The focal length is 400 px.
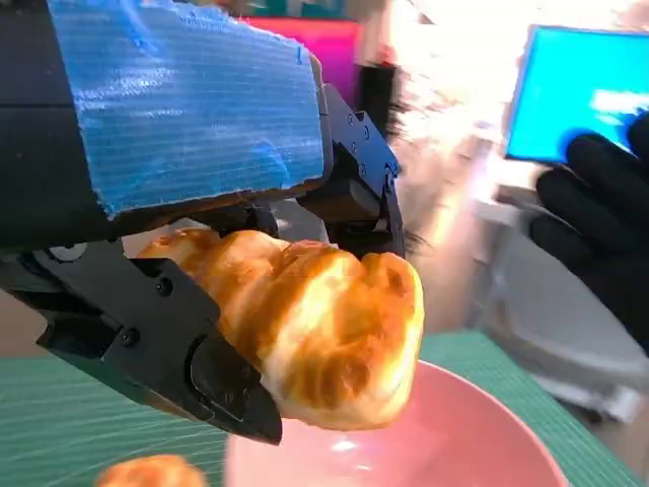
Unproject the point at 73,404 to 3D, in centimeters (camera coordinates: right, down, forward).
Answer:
(-22.8, 14.4, 35.9)

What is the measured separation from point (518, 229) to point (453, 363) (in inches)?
23.68

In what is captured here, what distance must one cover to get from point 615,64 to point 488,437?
112.8cm

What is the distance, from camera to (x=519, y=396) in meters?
0.43

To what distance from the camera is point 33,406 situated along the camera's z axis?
0.35 m

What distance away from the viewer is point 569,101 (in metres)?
1.05

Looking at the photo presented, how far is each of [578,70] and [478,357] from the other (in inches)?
36.52

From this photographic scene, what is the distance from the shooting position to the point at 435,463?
0.974 ft

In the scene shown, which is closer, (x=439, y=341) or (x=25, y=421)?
(x=25, y=421)

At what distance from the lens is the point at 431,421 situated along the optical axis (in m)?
0.31

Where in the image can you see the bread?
[315, 335]

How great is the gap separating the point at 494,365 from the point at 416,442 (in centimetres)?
21.8

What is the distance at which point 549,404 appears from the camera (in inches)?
16.69

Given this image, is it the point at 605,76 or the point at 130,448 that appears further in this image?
the point at 605,76

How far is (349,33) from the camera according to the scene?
1.47 m

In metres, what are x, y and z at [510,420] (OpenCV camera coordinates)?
(0.132, 0.123, 0.278)

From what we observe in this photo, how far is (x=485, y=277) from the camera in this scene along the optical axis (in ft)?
3.44
